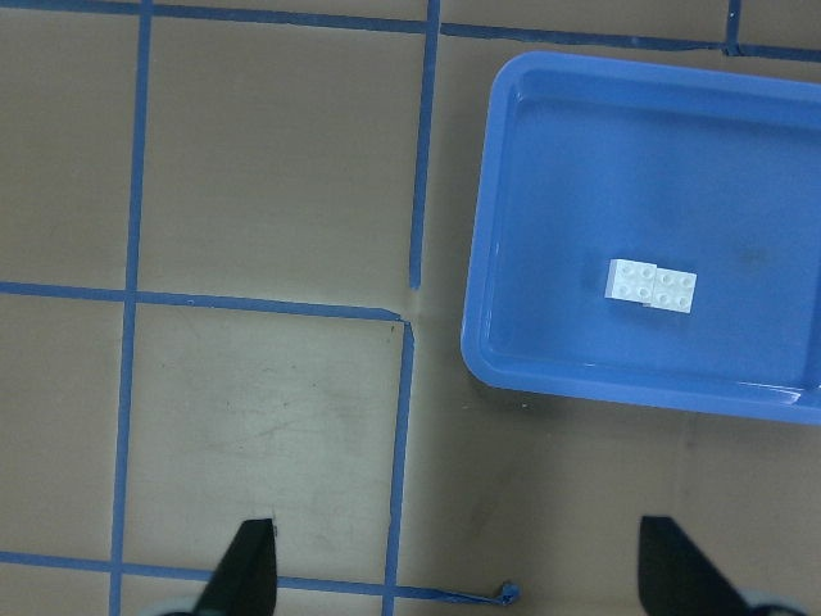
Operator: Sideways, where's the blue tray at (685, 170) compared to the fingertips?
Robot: Right by 0.211 m
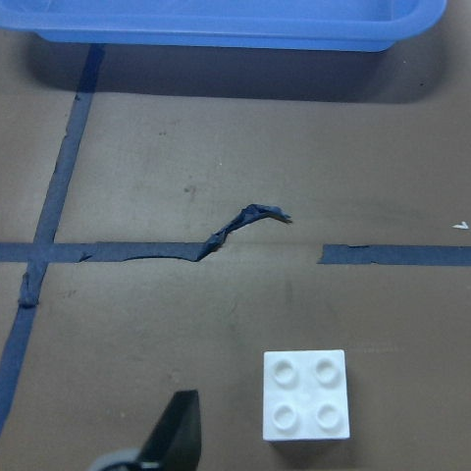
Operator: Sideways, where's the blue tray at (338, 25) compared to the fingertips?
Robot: Right by 0.006 m
